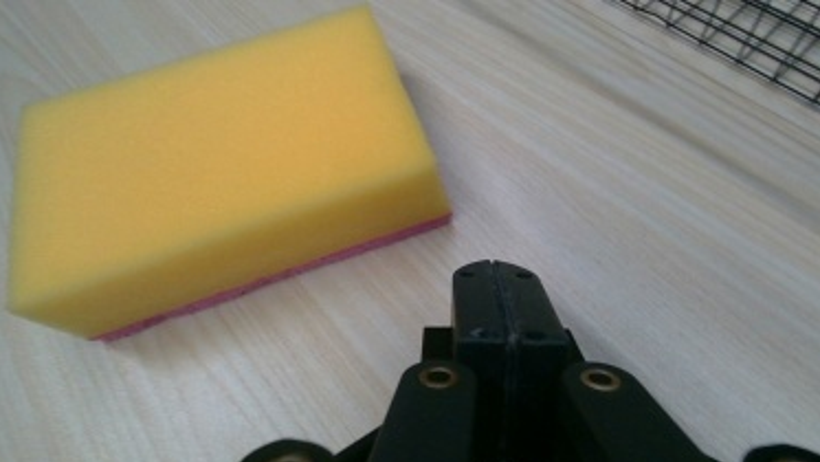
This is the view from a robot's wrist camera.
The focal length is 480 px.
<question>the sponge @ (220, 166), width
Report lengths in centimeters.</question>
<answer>7.2 centimeters.</answer>
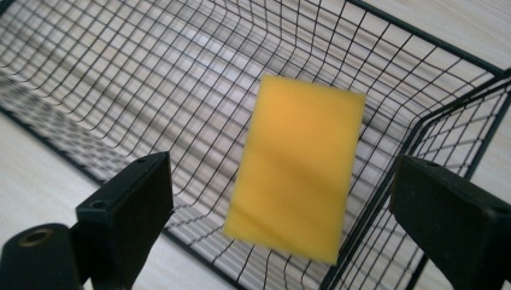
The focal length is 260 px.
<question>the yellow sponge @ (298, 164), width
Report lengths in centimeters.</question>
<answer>6.5 centimeters.</answer>
